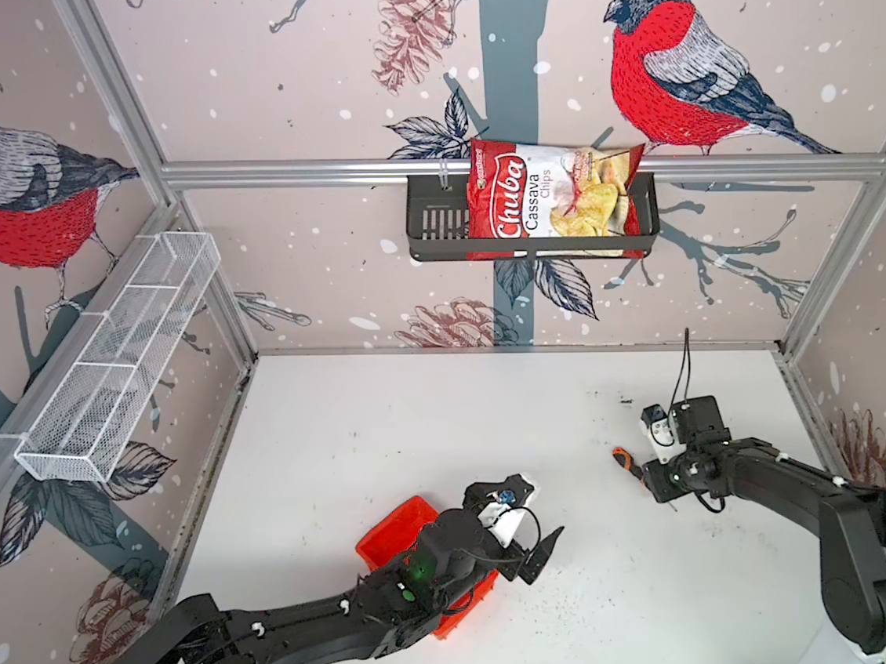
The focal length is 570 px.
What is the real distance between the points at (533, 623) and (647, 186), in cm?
72.2
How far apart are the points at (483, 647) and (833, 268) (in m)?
0.942
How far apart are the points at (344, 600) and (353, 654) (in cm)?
5.7
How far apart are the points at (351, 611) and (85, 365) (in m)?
0.498
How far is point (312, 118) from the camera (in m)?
0.911
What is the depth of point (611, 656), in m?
0.841
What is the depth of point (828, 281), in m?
1.118
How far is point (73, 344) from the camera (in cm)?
73.7
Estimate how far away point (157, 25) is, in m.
0.801
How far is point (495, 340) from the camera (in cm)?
126.9
